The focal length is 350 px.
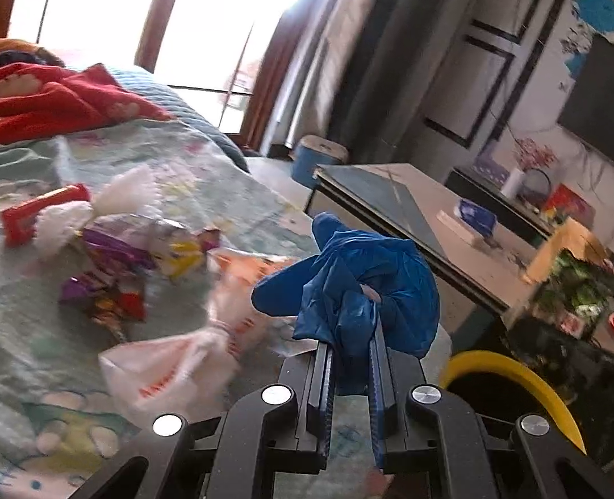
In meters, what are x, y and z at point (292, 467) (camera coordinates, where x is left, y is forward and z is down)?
(0.005, 0.066, 0.048)

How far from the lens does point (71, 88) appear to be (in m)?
0.426

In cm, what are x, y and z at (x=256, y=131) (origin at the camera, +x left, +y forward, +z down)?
(34.3, 218.7, -77.0)

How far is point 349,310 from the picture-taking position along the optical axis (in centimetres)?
11.8

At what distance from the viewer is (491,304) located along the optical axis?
0.792 meters

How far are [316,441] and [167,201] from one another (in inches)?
14.42

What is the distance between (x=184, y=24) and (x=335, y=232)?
1871mm

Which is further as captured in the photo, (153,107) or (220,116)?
(220,116)

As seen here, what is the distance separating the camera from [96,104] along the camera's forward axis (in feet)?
1.466

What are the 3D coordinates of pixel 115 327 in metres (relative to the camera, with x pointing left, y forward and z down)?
(0.130, 0.206, 0.052)

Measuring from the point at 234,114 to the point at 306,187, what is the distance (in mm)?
684

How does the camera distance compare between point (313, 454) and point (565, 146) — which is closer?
point (313, 454)

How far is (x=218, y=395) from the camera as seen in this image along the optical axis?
0.183 m

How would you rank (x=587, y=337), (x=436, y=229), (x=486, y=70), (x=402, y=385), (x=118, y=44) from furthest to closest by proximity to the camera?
(x=486, y=70) > (x=118, y=44) > (x=436, y=229) > (x=587, y=337) > (x=402, y=385)

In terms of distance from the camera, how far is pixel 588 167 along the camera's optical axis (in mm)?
1678

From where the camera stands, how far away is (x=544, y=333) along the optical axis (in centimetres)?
16.3

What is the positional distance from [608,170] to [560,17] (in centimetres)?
115.4

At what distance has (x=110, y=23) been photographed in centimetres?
119.6

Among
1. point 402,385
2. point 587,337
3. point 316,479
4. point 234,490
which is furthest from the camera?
point 316,479

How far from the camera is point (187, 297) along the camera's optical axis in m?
0.277

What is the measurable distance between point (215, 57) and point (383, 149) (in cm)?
131.3

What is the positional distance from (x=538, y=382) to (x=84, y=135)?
766mm

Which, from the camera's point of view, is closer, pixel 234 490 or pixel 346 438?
pixel 234 490
